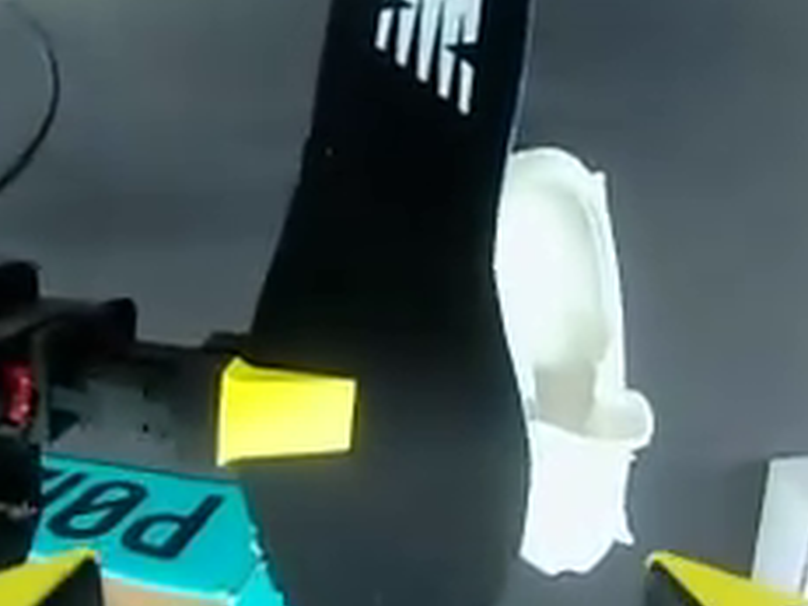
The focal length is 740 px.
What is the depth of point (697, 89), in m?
0.462
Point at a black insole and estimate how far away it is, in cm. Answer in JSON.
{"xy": [390, 537], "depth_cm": 22.2}
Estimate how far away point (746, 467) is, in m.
0.495
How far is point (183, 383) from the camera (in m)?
0.198
